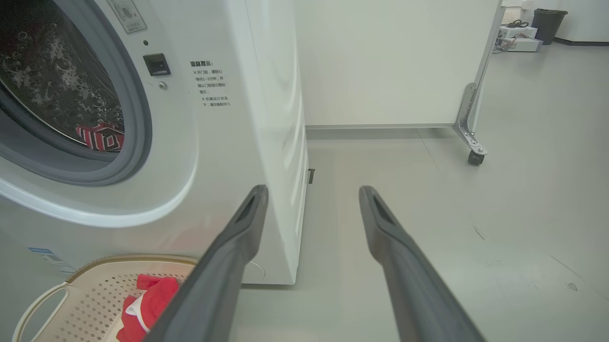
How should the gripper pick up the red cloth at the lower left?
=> Pinch a loose fold, lift gently
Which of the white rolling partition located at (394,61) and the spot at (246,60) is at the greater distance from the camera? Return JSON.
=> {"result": "white rolling partition located at (394,61)"}
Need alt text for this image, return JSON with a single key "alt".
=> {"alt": "Robot gripper in front of a white front-loading washing machine, with a laundry basket of red cloth at lower left"}
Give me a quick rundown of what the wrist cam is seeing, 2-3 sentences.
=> A white front-loading washing machine is on the left, with a light-coloured basket holding red cloth in front of it. A white panel on a wheeled frame stands beside the machine on a pale grey floor. Two grey gripper fingers reach in from the bottom of the view.
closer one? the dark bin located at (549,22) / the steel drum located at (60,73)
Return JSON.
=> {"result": "steel drum"}
